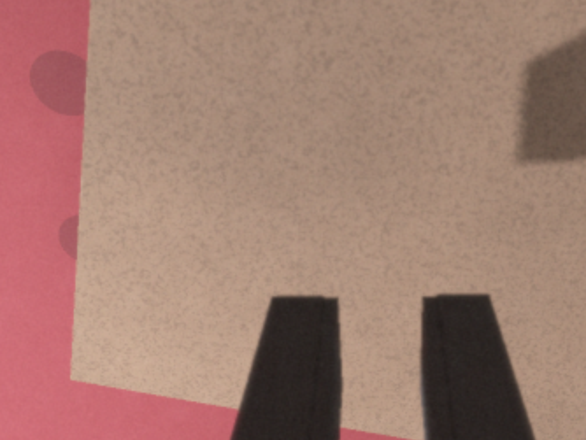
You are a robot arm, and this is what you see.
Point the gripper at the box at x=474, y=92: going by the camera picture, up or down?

Up

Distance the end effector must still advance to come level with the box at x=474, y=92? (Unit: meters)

Approximately 0.044m

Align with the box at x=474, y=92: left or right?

Right

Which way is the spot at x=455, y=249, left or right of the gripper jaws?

Right

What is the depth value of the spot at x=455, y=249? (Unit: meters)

Approximately 0.158m

